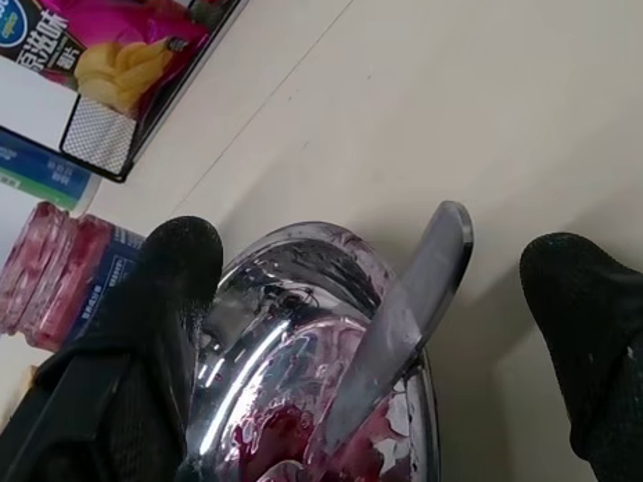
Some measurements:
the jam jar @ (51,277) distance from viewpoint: 0.207 m.
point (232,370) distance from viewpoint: 0.181 m.
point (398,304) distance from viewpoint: 0.100 m.
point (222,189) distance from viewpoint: 0.290 m.
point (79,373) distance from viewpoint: 0.062 m.
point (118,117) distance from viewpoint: 0.561 m.
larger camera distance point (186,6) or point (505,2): Point (186,6).
